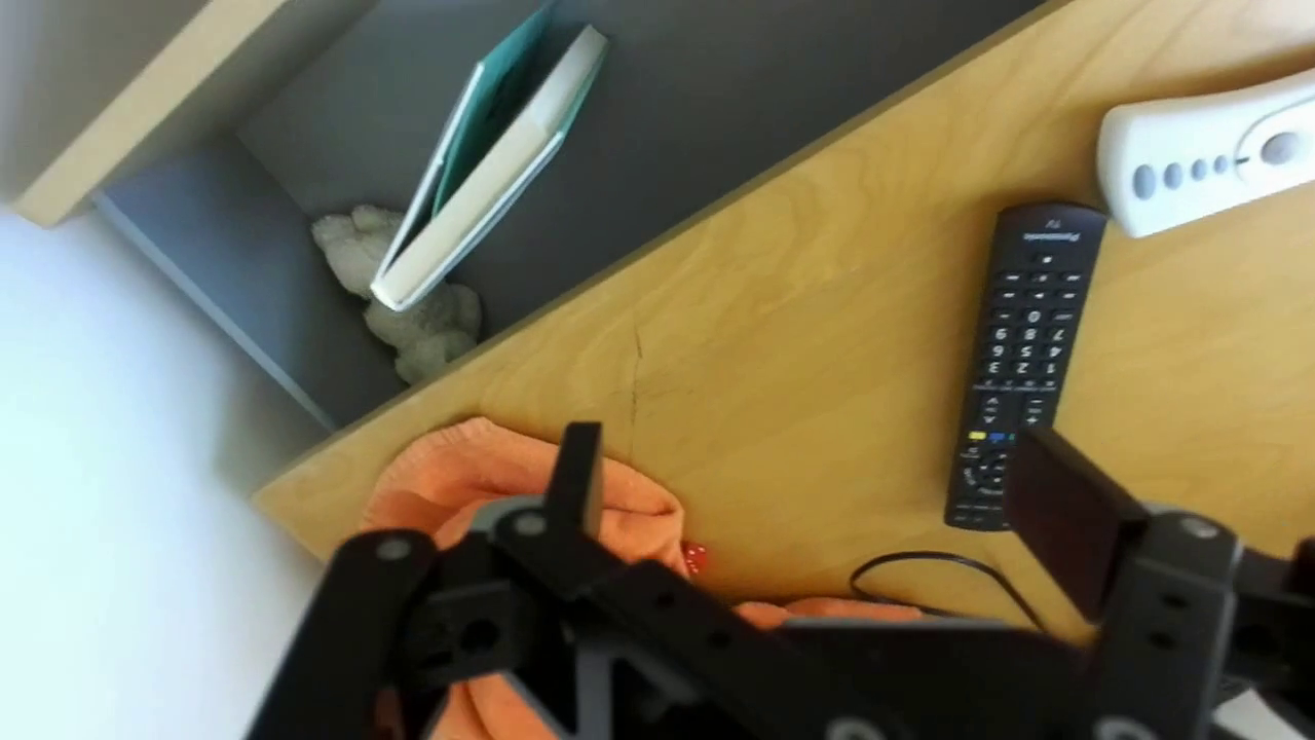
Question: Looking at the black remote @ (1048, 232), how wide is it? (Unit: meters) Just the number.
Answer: 0.049

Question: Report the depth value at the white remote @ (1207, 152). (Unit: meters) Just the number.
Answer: 0.331

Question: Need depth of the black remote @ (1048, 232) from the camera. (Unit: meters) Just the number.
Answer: 0.365

